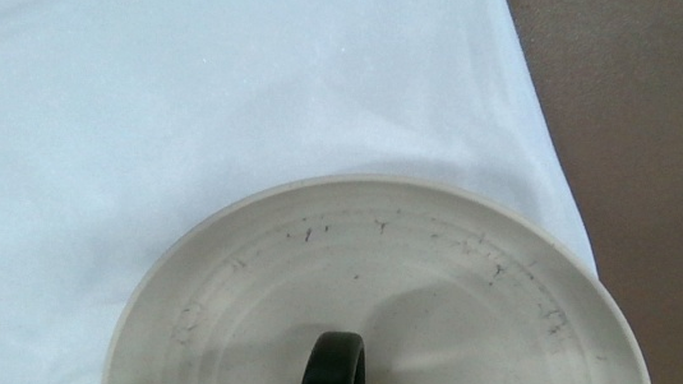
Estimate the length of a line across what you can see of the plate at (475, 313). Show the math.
True span ~ 19.5 cm
Edges: (121, 317), (641, 357)
Apparent span = sqrt((641 - 121)**2 + (357 - 317)**2) = 522 px
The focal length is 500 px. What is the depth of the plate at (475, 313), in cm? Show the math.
Distance from the camera = focal length * true span / apparent span = 500 * 19.5 / 522 = 18.7 cm
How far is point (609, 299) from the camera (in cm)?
17.6
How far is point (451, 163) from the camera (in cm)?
19.2
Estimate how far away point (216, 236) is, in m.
0.186
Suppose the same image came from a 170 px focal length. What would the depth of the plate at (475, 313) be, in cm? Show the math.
Distance from the camera = focal length * true span / apparent span = 170 * 19.5 / 522 = 6.4 cm
